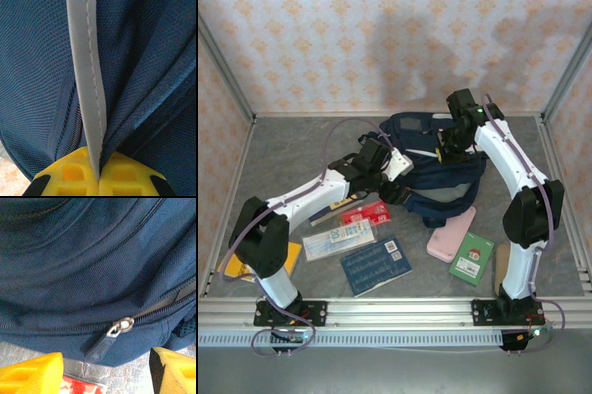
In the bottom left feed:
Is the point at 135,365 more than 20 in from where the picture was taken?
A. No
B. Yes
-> A.
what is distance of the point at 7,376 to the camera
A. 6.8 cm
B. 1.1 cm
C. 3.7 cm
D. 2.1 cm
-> A.
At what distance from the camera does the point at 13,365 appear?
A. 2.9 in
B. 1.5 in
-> A.
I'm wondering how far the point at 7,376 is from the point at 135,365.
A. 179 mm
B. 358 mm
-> A.
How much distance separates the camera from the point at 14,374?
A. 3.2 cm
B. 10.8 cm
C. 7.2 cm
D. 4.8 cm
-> C.
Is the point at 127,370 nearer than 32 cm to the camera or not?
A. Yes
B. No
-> A.
